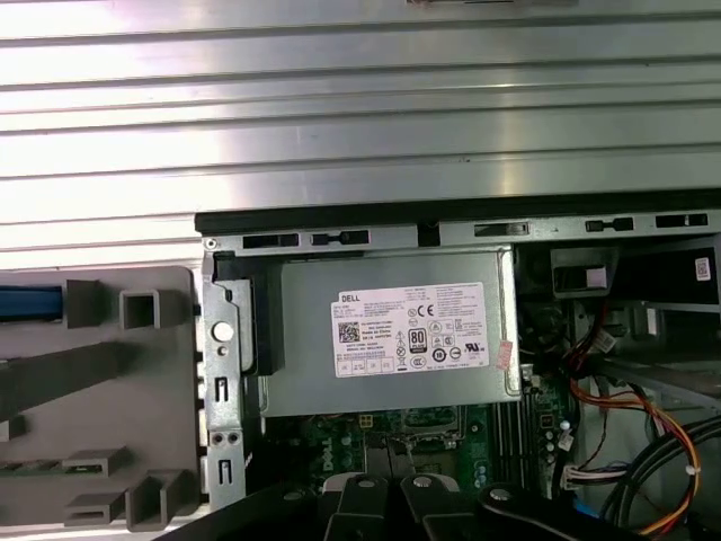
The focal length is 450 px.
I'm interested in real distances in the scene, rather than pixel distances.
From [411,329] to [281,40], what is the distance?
298 mm

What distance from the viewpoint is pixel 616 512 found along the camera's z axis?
1.002 feet

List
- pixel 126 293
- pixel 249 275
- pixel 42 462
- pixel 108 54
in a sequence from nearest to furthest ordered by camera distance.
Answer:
1. pixel 249 275
2. pixel 126 293
3. pixel 42 462
4. pixel 108 54

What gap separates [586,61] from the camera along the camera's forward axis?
15.40 inches

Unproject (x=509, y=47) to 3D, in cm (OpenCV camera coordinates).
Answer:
(13.1, -20.1, 39.0)

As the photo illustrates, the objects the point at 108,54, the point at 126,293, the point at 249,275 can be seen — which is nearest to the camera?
the point at 249,275

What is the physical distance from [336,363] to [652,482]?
0.336 m

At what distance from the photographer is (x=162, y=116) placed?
381 millimetres

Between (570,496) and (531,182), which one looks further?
(531,182)

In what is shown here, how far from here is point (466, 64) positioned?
0.389 meters

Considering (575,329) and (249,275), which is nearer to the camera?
(249,275)

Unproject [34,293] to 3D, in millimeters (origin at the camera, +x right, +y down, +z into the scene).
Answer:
(-226, 13, 305)

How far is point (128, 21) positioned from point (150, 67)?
0.044m

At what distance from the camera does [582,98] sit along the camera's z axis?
390mm

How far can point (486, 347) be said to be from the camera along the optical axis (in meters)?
0.223

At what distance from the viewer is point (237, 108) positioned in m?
0.383

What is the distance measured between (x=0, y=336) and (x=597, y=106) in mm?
545

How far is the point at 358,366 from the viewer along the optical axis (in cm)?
22.1

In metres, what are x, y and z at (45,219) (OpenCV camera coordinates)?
(-0.269, -0.048, 0.376)

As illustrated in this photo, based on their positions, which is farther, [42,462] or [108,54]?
[108,54]

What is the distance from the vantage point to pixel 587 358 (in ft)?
1.066

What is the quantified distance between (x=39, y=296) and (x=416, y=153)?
30.8cm

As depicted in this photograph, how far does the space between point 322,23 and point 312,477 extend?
1.249 ft
